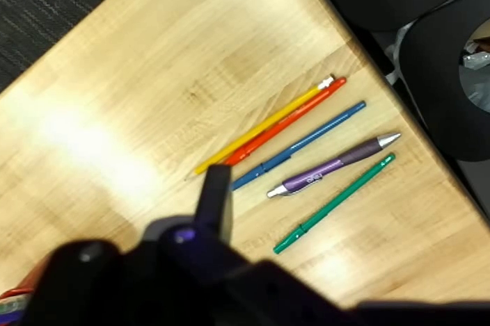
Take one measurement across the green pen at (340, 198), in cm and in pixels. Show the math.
True size: about 15.3 cm
Endpoints: (274, 251), (395, 155)
Size in the image = sqrt((395 - 274)^2 + (251 - 155)^2) = 154 px
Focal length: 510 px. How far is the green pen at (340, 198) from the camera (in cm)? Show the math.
Distance from the camera = focal length * true size / size in the image = 510 * 15.3 / 154 = 50.7 cm
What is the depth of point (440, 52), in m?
0.89
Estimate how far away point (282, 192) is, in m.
0.48
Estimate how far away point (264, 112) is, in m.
0.47
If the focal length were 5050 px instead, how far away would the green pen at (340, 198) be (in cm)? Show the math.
Distance from the camera = focal length * true size / size in the image = 5050 * 15.3 / 154 = 501.7 cm
